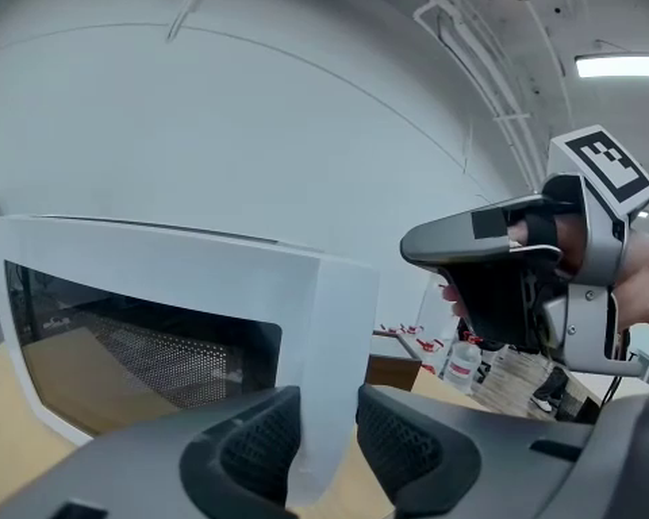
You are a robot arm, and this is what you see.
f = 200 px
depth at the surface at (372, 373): 13in
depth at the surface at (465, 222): 5in
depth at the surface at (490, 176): 94in
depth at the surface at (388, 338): 18in
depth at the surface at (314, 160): 48in
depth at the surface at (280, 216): 46in
